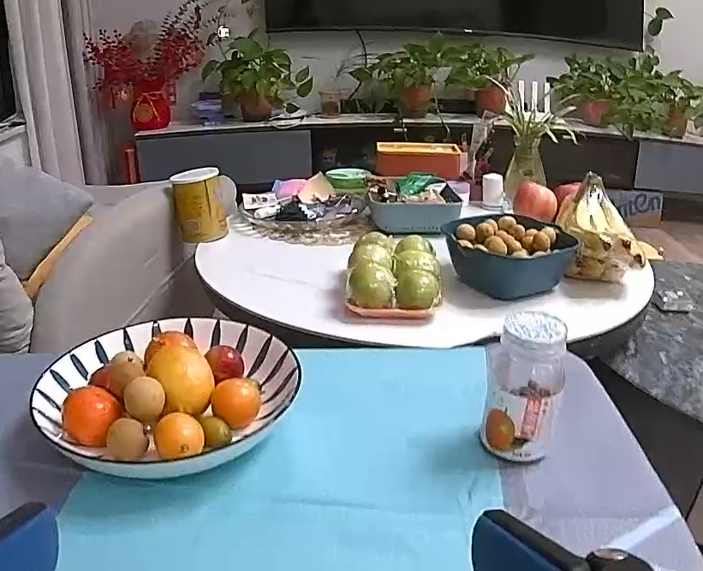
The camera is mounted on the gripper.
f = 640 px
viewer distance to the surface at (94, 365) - 44 cm.
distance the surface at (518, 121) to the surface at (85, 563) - 120 cm.
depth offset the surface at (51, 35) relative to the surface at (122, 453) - 175 cm.
